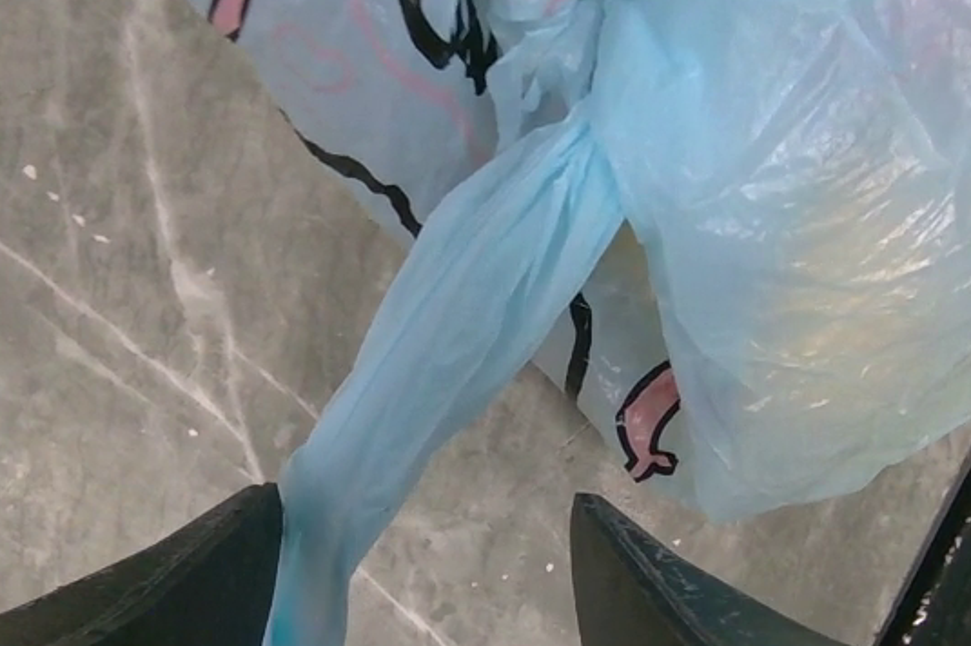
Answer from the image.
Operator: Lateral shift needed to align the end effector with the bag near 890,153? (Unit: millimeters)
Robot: Right: 87 mm
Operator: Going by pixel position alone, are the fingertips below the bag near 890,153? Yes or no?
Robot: Yes
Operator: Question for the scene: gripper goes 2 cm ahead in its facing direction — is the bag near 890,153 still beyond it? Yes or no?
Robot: Yes
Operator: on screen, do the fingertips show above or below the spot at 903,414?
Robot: Below
